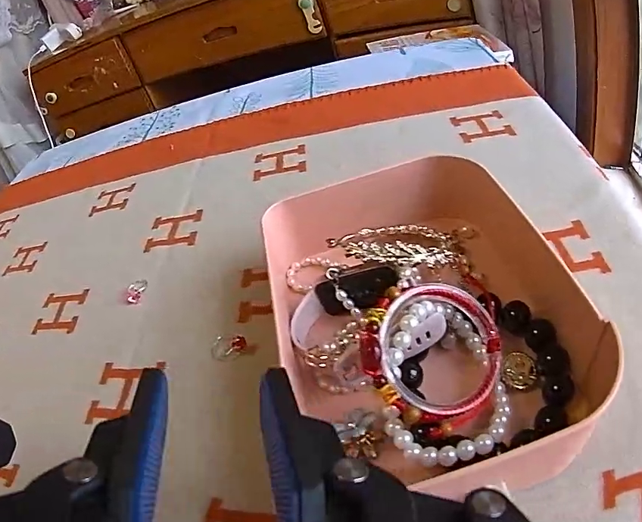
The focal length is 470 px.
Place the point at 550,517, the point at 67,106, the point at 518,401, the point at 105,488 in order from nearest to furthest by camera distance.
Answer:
1. the point at 105,488
2. the point at 550,517
3. the point at 518,401
4. the point at 67,106

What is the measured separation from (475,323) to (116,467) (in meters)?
0.168

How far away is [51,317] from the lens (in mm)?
306

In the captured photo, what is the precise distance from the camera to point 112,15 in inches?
46.26

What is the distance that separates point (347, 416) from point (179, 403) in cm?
9.2

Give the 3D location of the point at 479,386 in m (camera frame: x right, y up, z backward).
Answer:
(0.074, -0.055, -0.197)

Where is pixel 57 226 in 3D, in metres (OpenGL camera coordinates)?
(-0.261, 0.035, -0.410)

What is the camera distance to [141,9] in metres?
1.077

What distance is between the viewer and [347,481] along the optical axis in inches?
3.05

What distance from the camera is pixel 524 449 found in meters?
0.127

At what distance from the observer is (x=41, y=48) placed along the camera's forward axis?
3.447ft

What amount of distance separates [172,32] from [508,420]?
3.592 feet

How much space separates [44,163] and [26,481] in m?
0.512

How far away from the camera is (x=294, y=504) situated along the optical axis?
74 mm

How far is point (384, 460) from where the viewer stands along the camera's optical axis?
18.4 cm

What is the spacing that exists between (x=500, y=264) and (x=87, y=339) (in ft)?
0.866

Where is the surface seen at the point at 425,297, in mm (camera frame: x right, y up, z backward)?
(46, -16, -201)

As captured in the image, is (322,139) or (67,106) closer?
(322,139)

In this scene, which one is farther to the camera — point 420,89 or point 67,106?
point 67,106

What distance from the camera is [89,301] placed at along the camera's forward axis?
1.023ft

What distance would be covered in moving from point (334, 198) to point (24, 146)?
1.289 metres

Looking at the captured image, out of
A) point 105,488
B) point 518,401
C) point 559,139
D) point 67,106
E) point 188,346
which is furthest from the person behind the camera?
point 67,106

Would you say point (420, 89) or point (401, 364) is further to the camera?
point (420, 89)
